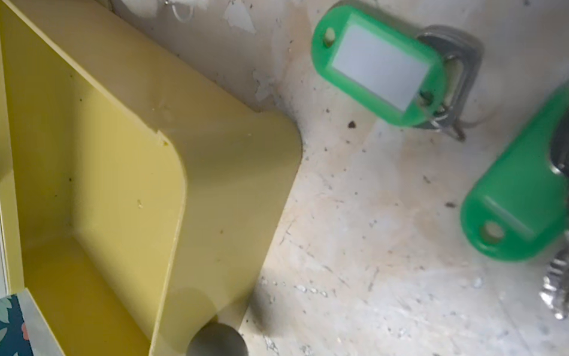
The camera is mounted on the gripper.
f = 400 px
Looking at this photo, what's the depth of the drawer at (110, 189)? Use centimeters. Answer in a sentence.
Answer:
The distance between the lens and the drawer at (110, 189) is 26.8 cm.
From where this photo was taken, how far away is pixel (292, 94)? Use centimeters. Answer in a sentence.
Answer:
Pixel (292, 94) lies at roughly 16.1 cm from the camera.
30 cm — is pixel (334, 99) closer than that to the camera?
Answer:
Yes
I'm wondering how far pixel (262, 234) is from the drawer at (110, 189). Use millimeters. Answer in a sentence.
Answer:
The estimated distance from pixel (262, 234) to the drawer at (110, 189) is 149 mm.
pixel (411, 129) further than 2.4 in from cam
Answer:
Yes
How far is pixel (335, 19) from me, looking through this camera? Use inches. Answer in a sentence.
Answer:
The distance from the camera to pixel (335, 19) is 5.5 in.
